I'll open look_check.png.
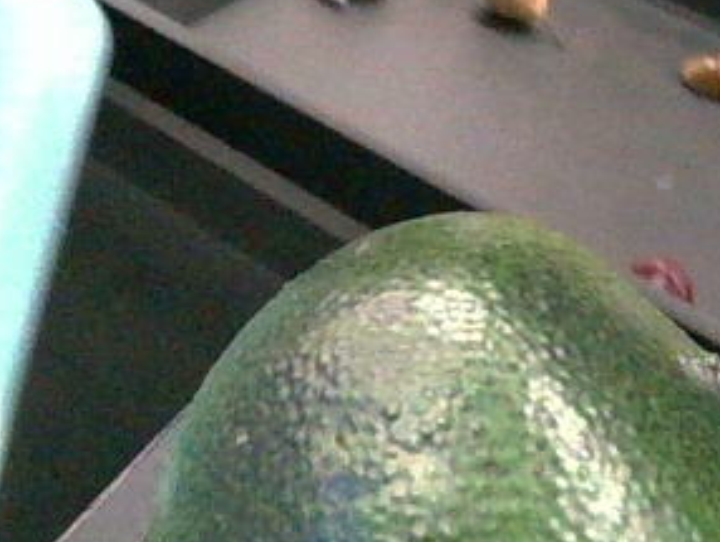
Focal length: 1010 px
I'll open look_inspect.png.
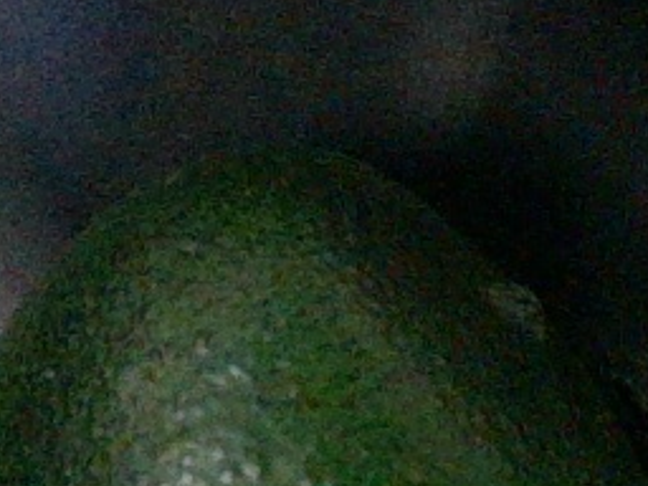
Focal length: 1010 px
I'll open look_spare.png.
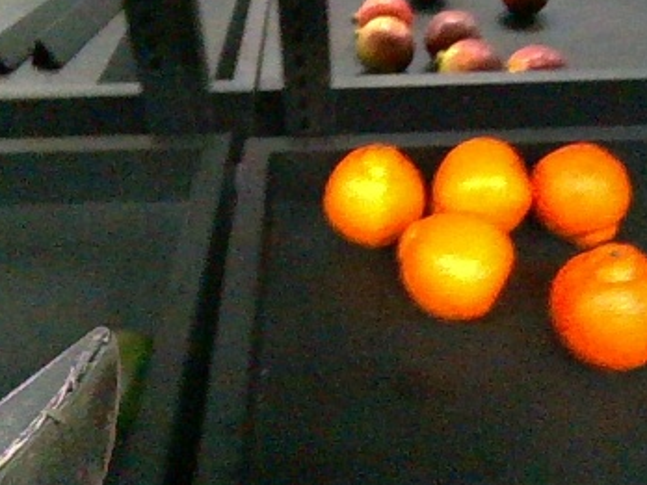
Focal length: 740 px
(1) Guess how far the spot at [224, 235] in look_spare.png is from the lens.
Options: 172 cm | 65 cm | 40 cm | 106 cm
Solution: 65 cm
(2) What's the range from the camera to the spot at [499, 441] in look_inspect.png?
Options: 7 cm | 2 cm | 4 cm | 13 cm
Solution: 7 cm
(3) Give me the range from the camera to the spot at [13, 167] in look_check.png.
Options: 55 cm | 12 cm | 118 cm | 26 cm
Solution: 26 cm
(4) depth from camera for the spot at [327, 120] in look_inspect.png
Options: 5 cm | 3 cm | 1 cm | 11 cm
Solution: 11 cm
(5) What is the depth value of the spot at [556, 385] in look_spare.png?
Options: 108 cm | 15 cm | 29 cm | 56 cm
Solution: 56 cm
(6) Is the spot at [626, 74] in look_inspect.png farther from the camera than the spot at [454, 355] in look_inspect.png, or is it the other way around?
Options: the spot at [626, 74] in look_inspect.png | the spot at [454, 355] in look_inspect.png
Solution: the spot at [626, 74] in look_inspect.png
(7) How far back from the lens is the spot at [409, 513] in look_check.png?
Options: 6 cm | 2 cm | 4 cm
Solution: 6 cm
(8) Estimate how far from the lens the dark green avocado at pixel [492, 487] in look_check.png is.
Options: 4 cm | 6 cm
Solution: 6 cm
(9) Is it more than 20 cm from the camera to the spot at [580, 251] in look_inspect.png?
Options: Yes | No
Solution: No
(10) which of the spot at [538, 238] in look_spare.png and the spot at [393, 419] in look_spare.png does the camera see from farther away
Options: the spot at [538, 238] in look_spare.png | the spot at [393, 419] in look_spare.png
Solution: the spot at [538, 238] in look_spare.png
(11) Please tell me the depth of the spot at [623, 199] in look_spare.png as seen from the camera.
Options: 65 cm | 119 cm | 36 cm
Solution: 65 cm
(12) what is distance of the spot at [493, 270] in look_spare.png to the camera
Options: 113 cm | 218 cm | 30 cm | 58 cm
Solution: 58 cm
